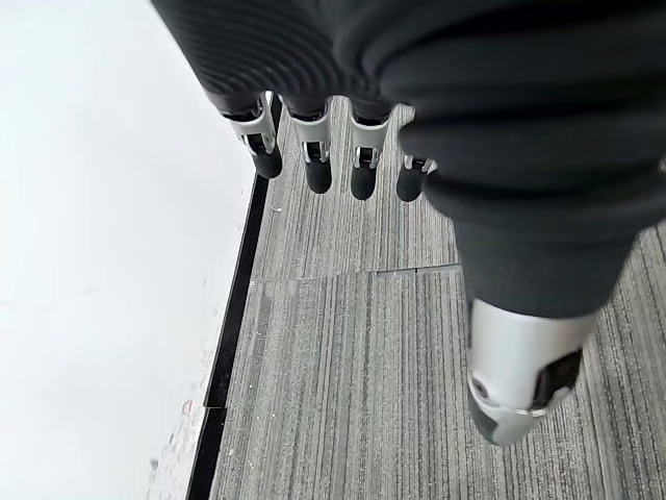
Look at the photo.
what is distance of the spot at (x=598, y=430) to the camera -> 16.4 in
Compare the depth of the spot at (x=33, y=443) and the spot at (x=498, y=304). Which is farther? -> The spot at (x=33, y=443)
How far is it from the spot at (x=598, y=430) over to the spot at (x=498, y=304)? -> 19.9 in
